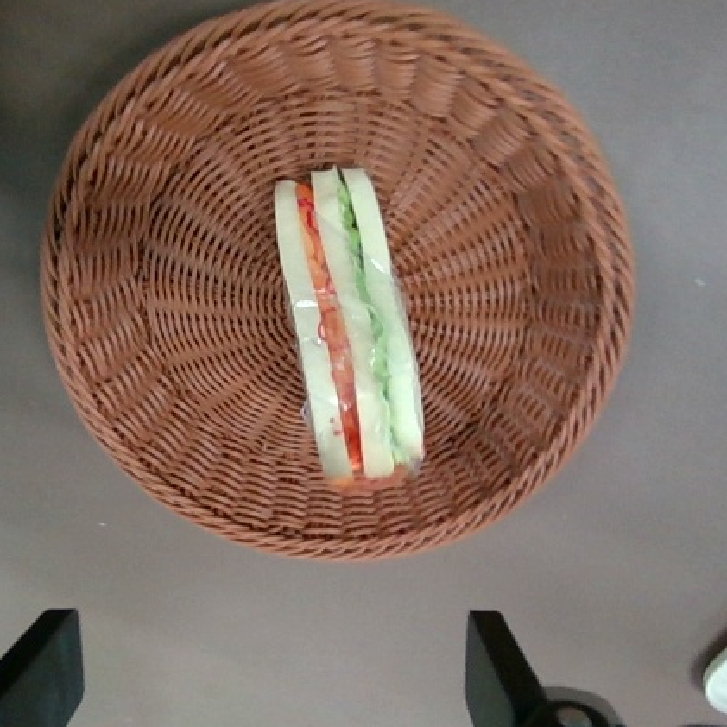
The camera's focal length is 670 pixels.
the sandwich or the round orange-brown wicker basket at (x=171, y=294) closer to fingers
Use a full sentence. Between the sandwich and the round orange-brown wicker basket, my fingertips are closest to the sandwich.
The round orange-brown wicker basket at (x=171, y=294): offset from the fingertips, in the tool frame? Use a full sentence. In the end effector's own frame, reaching the round orange-brown wicker basket at (x=171, y=294) takes a move of 3.0 inches left, 3.1 inches up and 9.1 inches forward.
